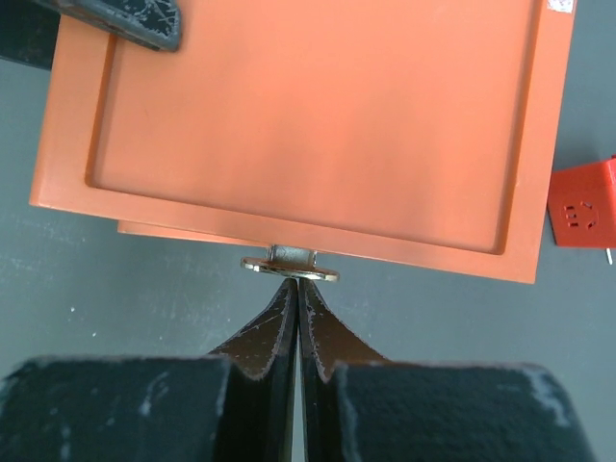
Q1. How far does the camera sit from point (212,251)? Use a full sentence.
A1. Point (212,251) appears at a camera distance of 0.256 m.

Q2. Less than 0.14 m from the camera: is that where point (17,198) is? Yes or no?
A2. No

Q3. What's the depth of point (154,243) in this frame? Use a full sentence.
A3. The estimated depth of point (154,243) from the camera is 0.252 m.

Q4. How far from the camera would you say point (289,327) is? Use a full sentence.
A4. The scene depth at point (289,327) is 0.095 m.

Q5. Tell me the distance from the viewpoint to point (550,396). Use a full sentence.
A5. The distance between the camera and point (550,396) comes out to 0.032 m.

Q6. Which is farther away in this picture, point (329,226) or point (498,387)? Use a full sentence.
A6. In this photo, of point (329,226) and point (498,387), the more distant one is point (329,226).

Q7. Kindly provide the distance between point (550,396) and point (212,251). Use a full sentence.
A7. Measured point to point, point (550,396) and point (212,251) are 0.240 m apart.

